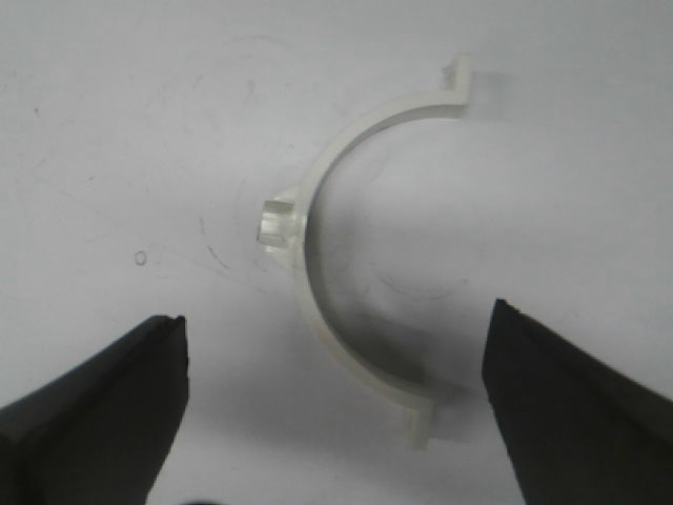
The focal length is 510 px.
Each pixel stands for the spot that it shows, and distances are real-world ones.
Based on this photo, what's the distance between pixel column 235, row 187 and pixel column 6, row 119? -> approx. 9.7 centimetres
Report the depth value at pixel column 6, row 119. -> approx. 21.2 centimetres
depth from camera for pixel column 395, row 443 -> approx. 20.6 centimetres
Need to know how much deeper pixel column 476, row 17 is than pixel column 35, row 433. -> approx. 15.1 centimetres
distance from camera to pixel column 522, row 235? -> approx. 21.1 centimetres
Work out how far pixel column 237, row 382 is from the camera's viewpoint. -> approx. 20.7 centimetres
